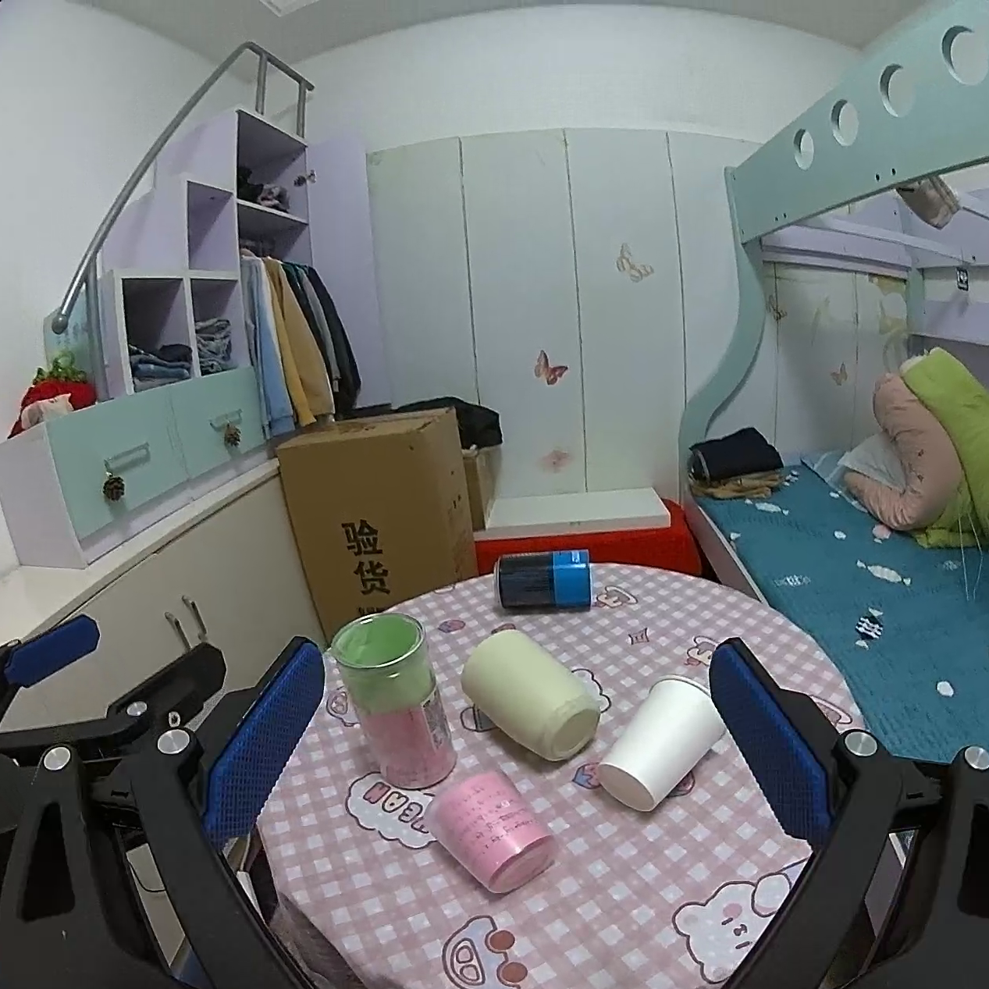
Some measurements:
Operator: Of right or left, which half of the picture contains the white paper cup at (662, 741)?
Robot: Right
Operator: If you kept only the pixel columns with index below width / 2, would the white paper cup at (662, 741) still be visible?
Robot: No
